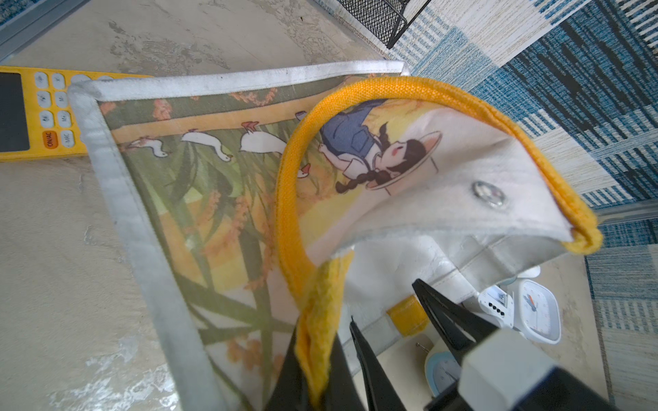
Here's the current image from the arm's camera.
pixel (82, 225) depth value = 21cm.
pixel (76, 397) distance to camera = 18cm.
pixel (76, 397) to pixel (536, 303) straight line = 62cm.
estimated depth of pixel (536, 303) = 41cm.
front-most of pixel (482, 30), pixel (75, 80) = Pixel (75, 80).
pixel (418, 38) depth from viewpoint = 46cm.
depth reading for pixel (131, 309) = 21cm.
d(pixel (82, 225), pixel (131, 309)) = 9cm.
